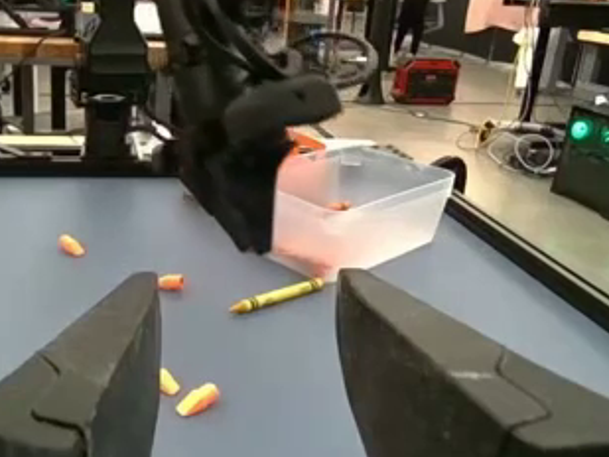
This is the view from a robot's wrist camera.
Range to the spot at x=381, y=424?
93 millimetres

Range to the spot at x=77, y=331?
77 millimetres

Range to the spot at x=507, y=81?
5009 millimetres

